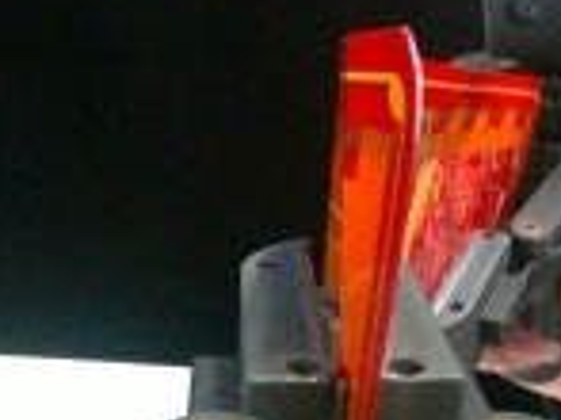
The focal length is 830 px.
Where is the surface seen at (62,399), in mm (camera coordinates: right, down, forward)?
(-123, 107, 455)

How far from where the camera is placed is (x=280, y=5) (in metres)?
1.135

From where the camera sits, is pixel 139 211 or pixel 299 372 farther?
pixel 139 211

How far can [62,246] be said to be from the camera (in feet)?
4.226

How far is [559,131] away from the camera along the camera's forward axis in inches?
9.55

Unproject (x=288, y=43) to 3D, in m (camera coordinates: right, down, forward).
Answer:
(0.008, -0.222, 1.149)

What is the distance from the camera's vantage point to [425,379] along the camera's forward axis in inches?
3.00

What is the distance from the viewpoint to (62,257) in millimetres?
1295

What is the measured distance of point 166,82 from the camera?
3.884ft

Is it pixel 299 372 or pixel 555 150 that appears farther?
pixel 555 150

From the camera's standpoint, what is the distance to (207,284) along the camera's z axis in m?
1.270

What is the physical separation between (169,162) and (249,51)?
0.655 feet

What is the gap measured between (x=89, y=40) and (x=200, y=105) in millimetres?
179

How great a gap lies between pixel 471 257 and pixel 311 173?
101.3cm

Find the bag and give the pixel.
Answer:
[383, 192]

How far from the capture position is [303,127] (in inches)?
46.63

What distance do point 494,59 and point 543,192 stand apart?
6.4cm
